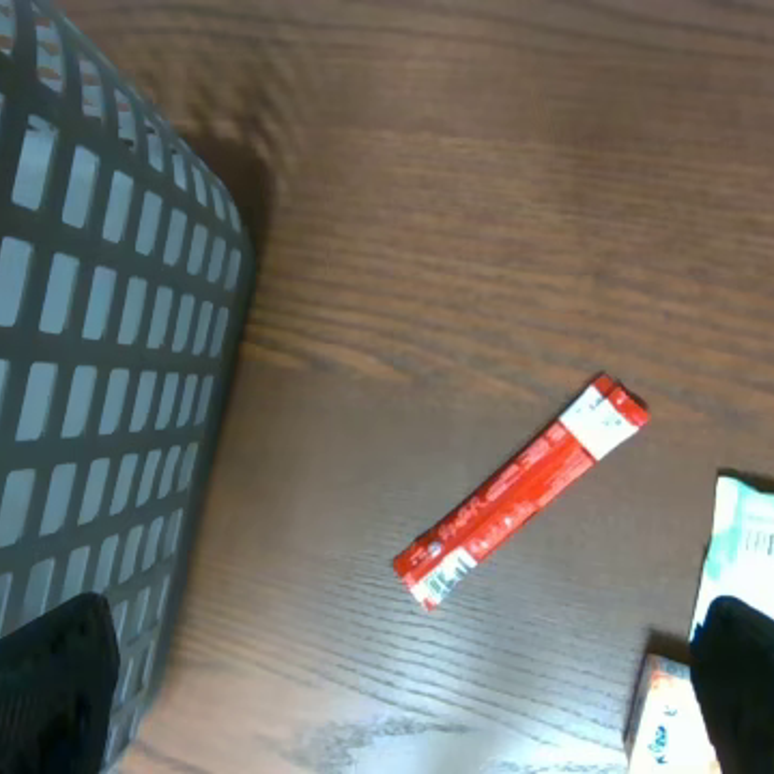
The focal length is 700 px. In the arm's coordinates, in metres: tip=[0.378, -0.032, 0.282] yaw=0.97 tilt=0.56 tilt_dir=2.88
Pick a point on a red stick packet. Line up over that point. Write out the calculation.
Red stick packet: pixel (600, 420)
Spot straight below the gripper: (500, 486)
Error right in the image ≈ 0.052 m
Error up in the image ≈ 0.036 m
Image right, in the arm's axes = (cos(yaw), sin(yaw)) = (cos(0.97), sin(0.97)) = (0.565, 0.825)
Image up, in the arm's axes = (-sin(yaw), cos(yaw)) = (-0.825, 0.565)
Move = error right · image right + error up · image up = 0.052 · (0.565, 0.825) + 0.036 · (-0.825, 0.565) = (0.000, 0.063) m
New position = tip + move = (0.378, -0.032) + (0.000, 0.063) = (0.378, 0.031) m
Distance to move = √(0.000² + 0.063²) = 0.063 m
Lined up before moving (within 0.02 m)? 0.063 ≥ 0.02, so no
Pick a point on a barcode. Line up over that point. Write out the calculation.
Barcode: pixel (772, 545)
Spot straight below the gripper: (500, 486)
Error right in the image ≈ 0.132 m
Error up in the image ≈ -0.024 m
Image right, in the arm's axes = (cos(yaw), sin(yaw)) = (cos(0.97), sin(0.97)) = (0.565, 0.825)
Image up, in the arm's axes = (-sin(yaw), cos(yaw)) = (-0.825, 0.565)
Move = error right · image right + error up · image up = 0.132 · (0.565, 0.825) + (-0.024) · (-0.825, 0.565) = (0.094, 0.095) m
New position = tip + move = (0.378, -0.032) + (0.094, 0.095) = (0.472, 0.063) m
Distance to move = √(0.094² + 0.095²) = 0.134 m
Lined up before moving (within 0.02 m)? 0.134 ≥ 0.02, so no
